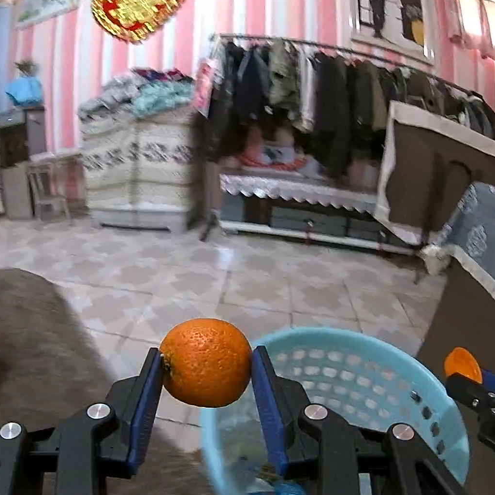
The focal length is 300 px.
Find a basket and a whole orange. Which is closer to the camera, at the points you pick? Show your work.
Basket: at (365, 379), depth ≈ 29.8 cm
Whole orange: at (207, 355), depth ≈ 11.9 cm
Comparison: 11.9 < 29.8
Closer to the camera: whole orange
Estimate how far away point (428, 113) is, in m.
1.092
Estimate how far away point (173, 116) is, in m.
1.567
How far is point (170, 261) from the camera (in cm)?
158.7
